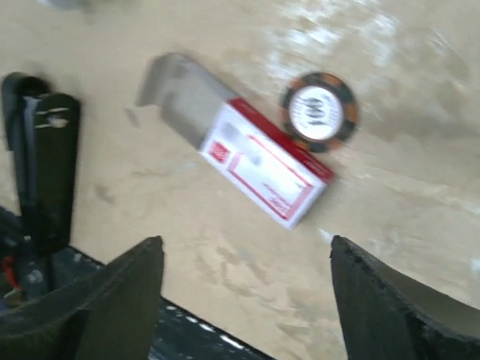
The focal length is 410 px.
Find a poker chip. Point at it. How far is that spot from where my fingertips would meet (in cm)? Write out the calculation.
Where the fingertips would meet: pixel (244, 269), depth ≈ 14.8 cm
Poker chip: pixel (317, 103), depth ≈ 20.1 cm
Ahead = object depth - fingertip depth = 20.1 - 14.8 = 5.3 cm
Right of the fingertips ≈ 3.5 cm
Down from the fingertips ≈ -7.2 cm
Total distance = √(ahead² + right² + down²) = √(5.3² + 3.5² + (-7.2)²) = 9.6 cm
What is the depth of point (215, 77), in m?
0.23
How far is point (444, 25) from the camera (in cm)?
16.4
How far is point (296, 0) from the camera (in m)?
0.19
